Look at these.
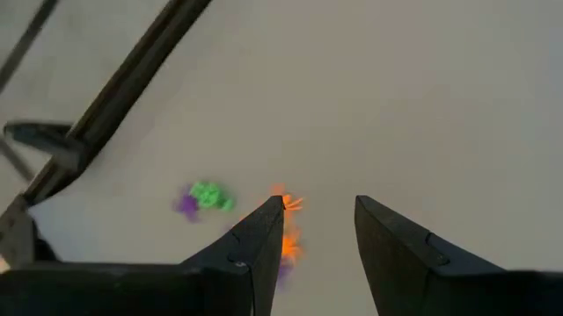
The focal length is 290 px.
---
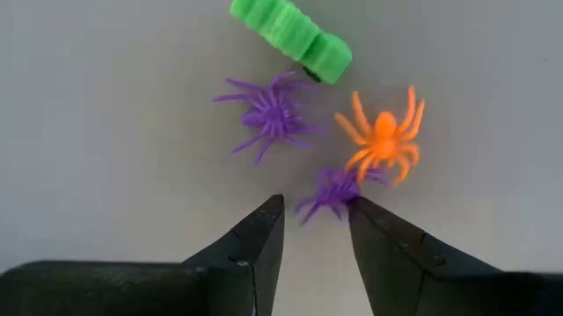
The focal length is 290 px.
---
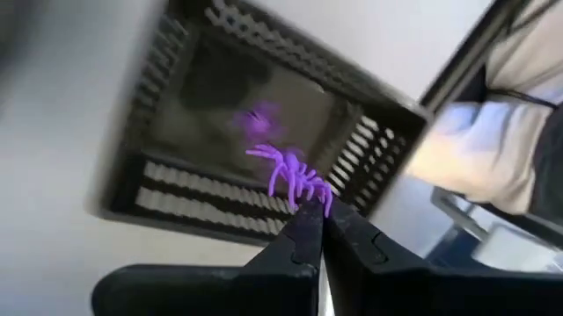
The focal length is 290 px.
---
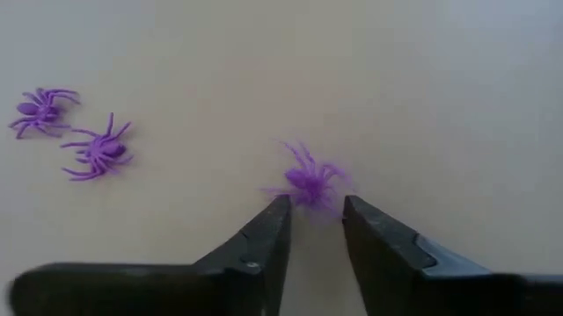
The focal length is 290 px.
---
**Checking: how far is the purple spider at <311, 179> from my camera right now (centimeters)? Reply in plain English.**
The range from the camera to the purple spider at <311, 179> is 11.2cm.

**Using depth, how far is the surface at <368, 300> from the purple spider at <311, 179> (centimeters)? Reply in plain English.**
The actual distance between the surface at <368, 300> and the purple spider at <311, 179> is close to 4.6cm.

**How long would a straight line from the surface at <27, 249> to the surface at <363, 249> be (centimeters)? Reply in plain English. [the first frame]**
Straight-line distance, the surface at <27, 249> to the surface at <363, 249>: 28.3cm.

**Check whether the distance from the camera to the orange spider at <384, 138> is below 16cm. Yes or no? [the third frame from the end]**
Yes.

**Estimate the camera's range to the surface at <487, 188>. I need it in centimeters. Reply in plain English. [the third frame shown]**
The photo places the surface at <487, 188> at a depth of 55.3cm.

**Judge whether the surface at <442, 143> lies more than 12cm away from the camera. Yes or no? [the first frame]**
Yes.

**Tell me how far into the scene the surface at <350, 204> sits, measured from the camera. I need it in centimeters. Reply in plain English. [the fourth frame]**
The distance between the camera and the surface at <350, 204> comes out to 9.9cm.

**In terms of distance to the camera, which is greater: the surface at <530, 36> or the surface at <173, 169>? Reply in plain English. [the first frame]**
Of the surface at <530, 36> and the surface at <173, 169>, the one farther from the camera is the surface at <173, 169>.

